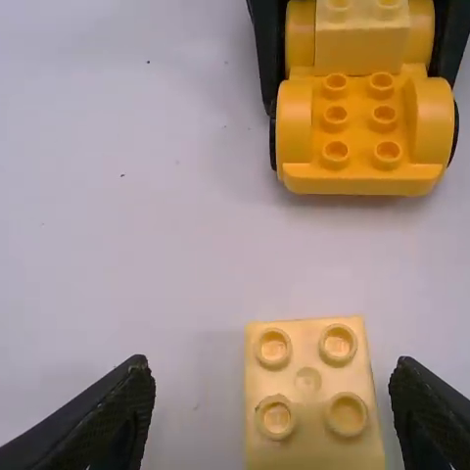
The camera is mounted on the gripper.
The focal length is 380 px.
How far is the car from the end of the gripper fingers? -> Close to 8.5 centimeters.
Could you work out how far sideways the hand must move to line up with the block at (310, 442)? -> 0.9 centimeters to the right, roughly.
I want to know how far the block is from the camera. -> I'd say 8.6 centimeters.
